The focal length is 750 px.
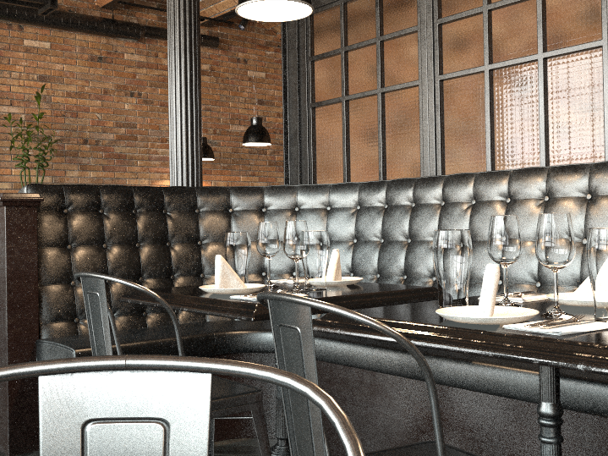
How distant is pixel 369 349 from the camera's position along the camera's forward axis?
2993 mm

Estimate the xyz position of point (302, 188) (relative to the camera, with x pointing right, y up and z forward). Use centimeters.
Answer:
(-1, 21, 403)

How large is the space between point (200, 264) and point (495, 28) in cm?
192

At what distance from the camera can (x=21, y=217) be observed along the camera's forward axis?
3.32 m

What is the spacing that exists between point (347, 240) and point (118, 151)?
5.32 metres

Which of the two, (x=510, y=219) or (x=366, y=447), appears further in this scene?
(x=366, y=447)

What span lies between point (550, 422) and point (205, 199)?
2515mm

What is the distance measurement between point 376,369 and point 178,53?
2452 millimetres

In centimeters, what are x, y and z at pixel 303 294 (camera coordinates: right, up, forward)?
(0, -21, 240)

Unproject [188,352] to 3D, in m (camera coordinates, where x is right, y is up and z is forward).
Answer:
(-0.51, -0.55, 3.34)

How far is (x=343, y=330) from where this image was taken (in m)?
1.84

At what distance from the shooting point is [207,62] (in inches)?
366

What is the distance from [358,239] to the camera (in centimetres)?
381

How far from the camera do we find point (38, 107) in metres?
7.97

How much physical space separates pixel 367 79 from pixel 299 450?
3312mm

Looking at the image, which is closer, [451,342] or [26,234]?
[451,342]

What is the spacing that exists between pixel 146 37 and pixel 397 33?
524cm

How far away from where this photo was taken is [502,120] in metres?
3.73

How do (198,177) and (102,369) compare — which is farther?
(198,177)

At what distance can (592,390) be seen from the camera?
2.25 metres

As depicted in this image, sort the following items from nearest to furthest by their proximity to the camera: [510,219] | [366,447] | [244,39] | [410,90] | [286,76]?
[510,219], [366,447], [410,90], [286,76], [244,39]

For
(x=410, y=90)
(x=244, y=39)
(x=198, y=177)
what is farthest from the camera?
(x=244, y=39)

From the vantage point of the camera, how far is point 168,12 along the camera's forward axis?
4533 mm
